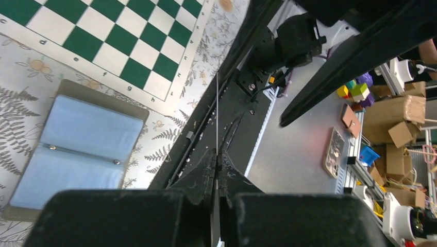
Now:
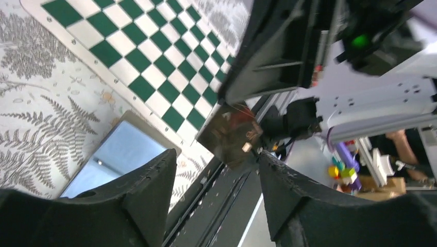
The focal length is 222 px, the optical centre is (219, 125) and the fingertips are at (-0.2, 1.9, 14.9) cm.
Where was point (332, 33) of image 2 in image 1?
out of view
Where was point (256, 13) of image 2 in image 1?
out of view
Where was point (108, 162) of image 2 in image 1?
[62, 145]
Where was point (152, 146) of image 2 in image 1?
[107, 117]
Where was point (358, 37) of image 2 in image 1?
out of view
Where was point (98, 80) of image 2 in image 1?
[17, 46]
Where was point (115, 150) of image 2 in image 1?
[63, 130]
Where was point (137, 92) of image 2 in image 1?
[78, 50]
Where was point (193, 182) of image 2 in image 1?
[176, 140]
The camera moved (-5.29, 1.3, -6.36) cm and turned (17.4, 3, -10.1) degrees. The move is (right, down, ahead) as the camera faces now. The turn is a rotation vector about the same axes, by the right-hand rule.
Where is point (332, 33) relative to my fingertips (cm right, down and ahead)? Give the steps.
In image 1: out of view, so can't triangulate
Estimated depth ≈ 18.4 cm
Right of the camera ≈ 9.4 cm
Down from the camera ≈ -7.8 cm
From the fingertips = (right, down, depth) - fingertips = (9.4, -7.8, 18.4) - (-0.2, 1.9, 14.9) = (9.6, -9.7, 3.5) cm
Between the fingers? no
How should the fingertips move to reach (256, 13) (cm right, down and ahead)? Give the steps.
In image 1: out of view, so can't triangulate
Estimated depth ≈ 18.2 cm
Right of the camera = (x - centre x) * depth / focal length = (256 - 219) * 18.2 / 222 = 3.0 cm
Down from the camera = (y - centre y) * depth / focal length = (13 - 125) * 18.2 / 222 = -9.2 cm
From the fingertips = (right, down, depth) - fingertips = (3.0, -9.2, 18.2) - (-0.2, 1.9, 14.9) = (3.2, -11.1, 3.3) cm
Between the fingers? no
